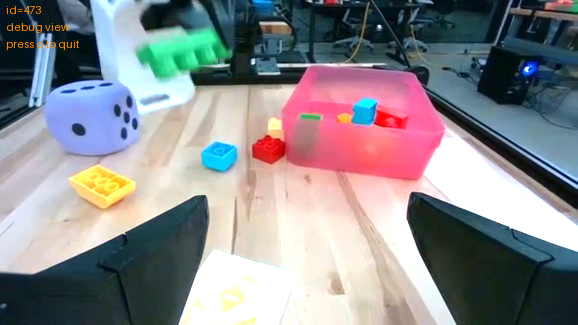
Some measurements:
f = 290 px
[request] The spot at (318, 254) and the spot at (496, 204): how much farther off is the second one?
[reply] 6.0 centimeters
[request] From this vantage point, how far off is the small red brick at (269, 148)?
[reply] 37.3 centimeters
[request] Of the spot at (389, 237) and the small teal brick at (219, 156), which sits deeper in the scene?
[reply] The small teal brick at (219, 156)
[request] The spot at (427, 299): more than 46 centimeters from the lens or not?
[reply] No
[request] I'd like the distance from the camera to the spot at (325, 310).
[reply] 21.4 centimeters
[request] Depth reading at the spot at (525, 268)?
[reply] 6.1 centimeters
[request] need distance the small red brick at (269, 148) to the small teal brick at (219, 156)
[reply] 6.3 centimeters
